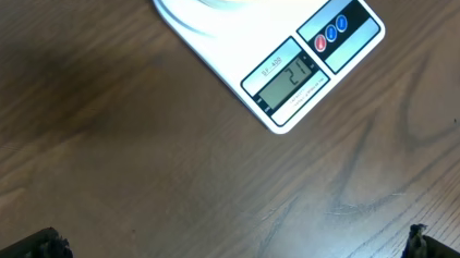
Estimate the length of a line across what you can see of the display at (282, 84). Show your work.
Real size ≈ 5.3 cm
Edges: (265, 101), (305, 64)
Size in the image = √((305 - 265)² + (101 - 64)²) = 54 px
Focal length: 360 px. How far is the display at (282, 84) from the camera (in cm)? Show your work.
Distance from the camera = focal length × real size / size in the image = 360 × 5.3 / 54 = 35.3 cm
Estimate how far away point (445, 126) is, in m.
0.35
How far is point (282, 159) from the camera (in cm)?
33.5
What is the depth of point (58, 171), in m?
0.32
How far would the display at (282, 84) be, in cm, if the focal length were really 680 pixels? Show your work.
Distance from the camera = focal length × real size / size in the image = 680 × 5.3 / 54 = 66.7 cm
